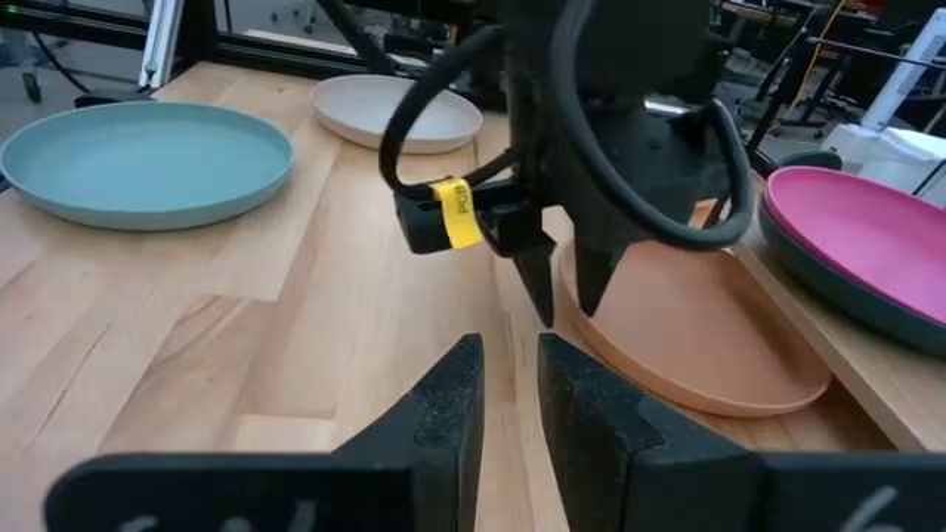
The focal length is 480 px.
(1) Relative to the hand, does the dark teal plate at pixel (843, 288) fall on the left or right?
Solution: Right
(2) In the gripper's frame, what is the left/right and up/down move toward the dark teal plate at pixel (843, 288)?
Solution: 20.8 centimeters to the right, then 5.3 centimeters down
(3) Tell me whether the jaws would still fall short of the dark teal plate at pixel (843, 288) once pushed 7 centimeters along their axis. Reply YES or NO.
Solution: YES
